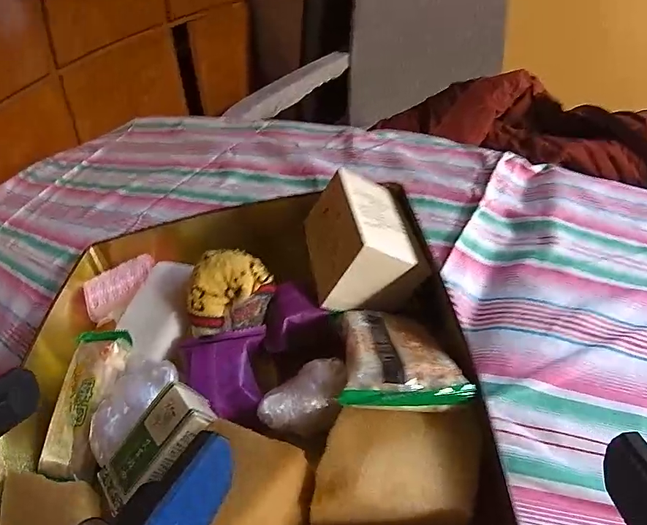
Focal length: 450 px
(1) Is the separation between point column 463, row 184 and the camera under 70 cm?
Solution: yes
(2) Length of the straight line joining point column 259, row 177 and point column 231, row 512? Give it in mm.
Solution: 397
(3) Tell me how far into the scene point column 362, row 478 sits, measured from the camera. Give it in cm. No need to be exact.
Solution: 17
